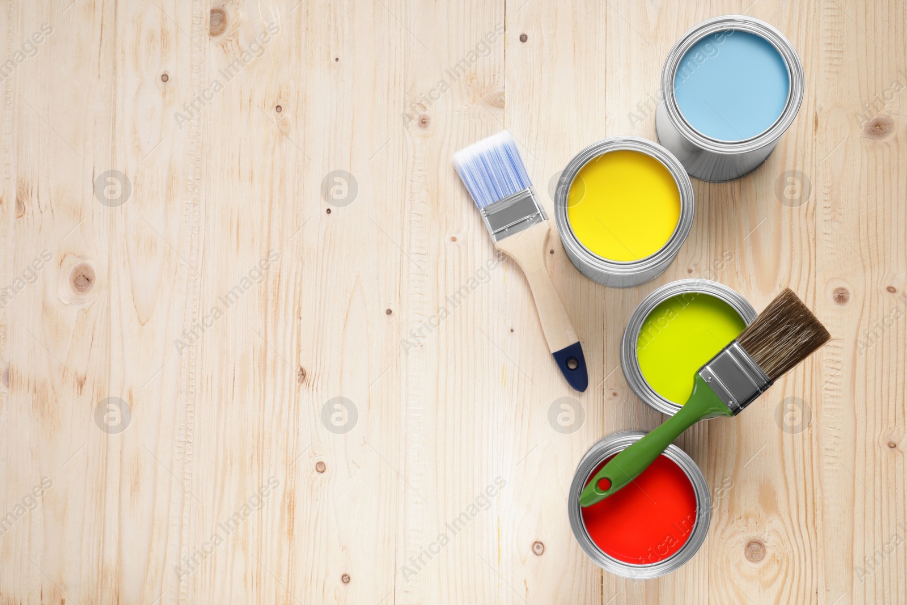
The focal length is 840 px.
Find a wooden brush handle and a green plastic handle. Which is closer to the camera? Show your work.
Wooden brush handle: at (547, 300), depth ≈ 65.7 cm
Green plastic handle: at (654, 443), depth ≈ 57.4 cm
Compare the depths: 57.4 < 65.7
Closer to the camera: green plastic handle
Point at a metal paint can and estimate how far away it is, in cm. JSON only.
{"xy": [704, 145], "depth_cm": 59.7}
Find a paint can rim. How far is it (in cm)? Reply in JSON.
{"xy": [619, 265], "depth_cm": 60.9}
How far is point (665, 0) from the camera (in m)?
0.676
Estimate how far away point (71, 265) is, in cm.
70.7
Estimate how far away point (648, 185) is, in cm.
61.6
